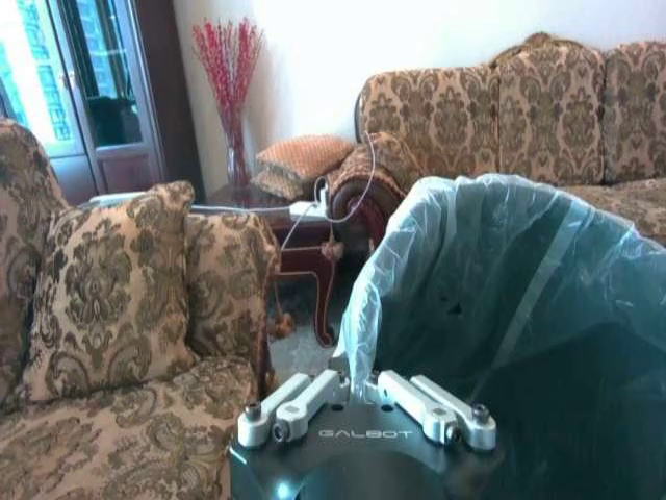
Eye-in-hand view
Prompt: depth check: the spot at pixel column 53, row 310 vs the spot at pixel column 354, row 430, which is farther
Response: spot at pixel column 53, row 310

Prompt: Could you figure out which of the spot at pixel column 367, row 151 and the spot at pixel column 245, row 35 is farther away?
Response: spot at pixel column 245, row 35

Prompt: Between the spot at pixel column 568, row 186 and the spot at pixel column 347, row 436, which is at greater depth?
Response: spot at pixel column 568, row 186

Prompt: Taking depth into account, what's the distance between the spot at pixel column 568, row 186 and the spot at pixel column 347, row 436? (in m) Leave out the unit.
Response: 2.00

